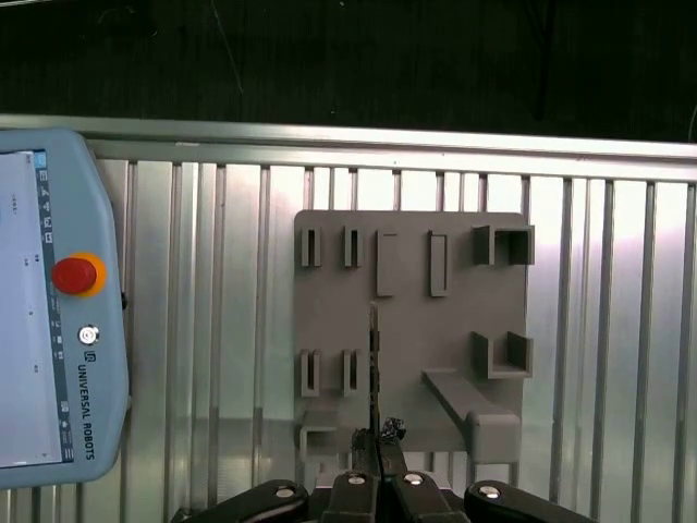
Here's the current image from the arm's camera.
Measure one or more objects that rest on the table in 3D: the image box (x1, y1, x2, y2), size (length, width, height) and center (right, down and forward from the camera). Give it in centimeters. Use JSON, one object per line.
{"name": "gray plastic fixture board", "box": [294, 211, 535, 464], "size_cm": [21.3, 20.6, 14.3], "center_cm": [5.7, 6.4, 31.9]}

